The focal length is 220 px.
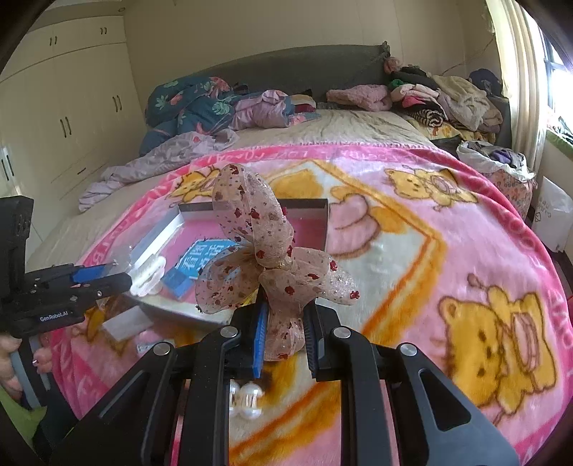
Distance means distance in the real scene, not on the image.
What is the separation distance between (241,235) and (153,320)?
219 mm

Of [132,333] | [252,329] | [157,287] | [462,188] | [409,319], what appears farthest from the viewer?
[462,188]

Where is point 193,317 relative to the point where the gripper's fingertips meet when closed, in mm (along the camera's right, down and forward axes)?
(-90, 44, 63)

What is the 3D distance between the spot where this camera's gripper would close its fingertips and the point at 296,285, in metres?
0.03

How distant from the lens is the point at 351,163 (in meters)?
0.54

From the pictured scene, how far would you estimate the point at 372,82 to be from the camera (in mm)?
1412

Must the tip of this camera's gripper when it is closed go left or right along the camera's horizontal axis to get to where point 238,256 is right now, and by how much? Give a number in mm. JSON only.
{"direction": "left", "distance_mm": 26}

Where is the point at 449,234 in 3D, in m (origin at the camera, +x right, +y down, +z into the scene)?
(0.262, -0.002, 0.278)

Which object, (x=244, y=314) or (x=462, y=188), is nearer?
(x=244, y=314)

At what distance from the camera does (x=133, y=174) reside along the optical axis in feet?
2.80

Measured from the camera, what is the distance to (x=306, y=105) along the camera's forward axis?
147.2cm

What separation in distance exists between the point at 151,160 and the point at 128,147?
6.071 feet

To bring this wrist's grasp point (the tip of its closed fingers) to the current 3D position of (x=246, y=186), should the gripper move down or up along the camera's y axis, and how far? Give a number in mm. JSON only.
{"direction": "up", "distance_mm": 59}

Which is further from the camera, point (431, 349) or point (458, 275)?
point (458, 275)

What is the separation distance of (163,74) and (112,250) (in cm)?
264.2

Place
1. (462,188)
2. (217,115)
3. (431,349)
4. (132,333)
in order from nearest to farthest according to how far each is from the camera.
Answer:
1. (431,349)
2. (132,333)
3. (462,188)
4. (217,115)

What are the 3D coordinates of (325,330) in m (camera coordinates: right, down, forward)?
(0.016, 0.038, 0.081)

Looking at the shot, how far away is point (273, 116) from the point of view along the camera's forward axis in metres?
1.08

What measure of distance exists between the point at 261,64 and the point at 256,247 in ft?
7.10

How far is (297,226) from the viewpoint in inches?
13.75

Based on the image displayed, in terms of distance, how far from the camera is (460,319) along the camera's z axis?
173 millimetres

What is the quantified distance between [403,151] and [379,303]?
1.837 ft

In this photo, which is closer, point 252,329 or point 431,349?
point 252,329

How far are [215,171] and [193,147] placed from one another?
0.37 m

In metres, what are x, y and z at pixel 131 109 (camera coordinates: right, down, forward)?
(-1.940, -1.599, 1.953)

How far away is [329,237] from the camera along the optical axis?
1.058 ft

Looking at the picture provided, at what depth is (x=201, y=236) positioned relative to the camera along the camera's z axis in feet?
1.21
